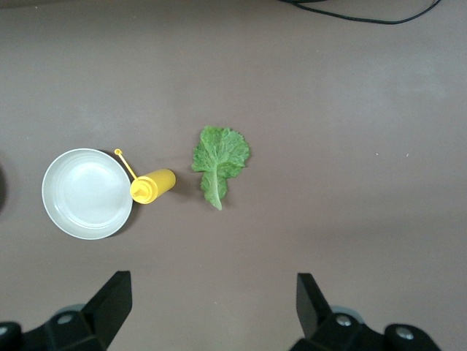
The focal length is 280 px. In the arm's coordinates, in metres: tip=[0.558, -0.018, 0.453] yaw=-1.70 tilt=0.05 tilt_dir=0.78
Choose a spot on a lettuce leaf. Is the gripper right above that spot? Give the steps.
Lettuce leaf: pixel (221, 153)
Where the gripper would land: (236, 186)
Offset right in the picture ≈ -0.030 m
Offset up in the picture ≈ 0.070 m
Picture right, in the arm's axes = (cos(yaw), sin(yaw)) = (cos(-1.70), sin(-1.70)) = (-0.129, -0.992)
Picture up, in the arm's axes = (-sin(yaw), cos(yaw)) = (0.992, -0.129)
Move = offset right · picture right + offset up · picture up = -0.030 · (-0.129, -0.992) + 0.070 · (0.992, -0.129) = (0.073, 0.021) m
New position = tip + move = (0.558, -0.018) + (0.073, 0.021) = (0.631, 0.003) m
Distance to move = √(0.073² + 0.021²) = 0.076 m
Lined up (within 0.02 m)? 0.076 ≥ 0.02, so no
